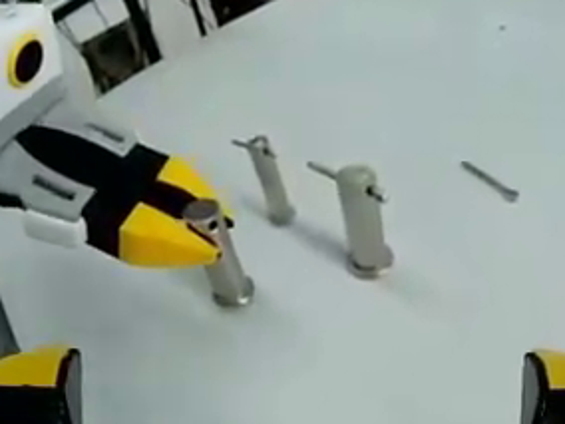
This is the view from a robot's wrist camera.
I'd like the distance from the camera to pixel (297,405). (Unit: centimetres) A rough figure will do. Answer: 19
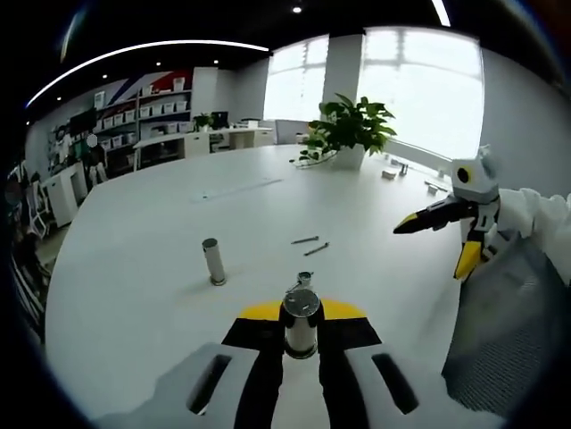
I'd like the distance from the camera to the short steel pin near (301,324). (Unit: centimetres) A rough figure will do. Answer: 9
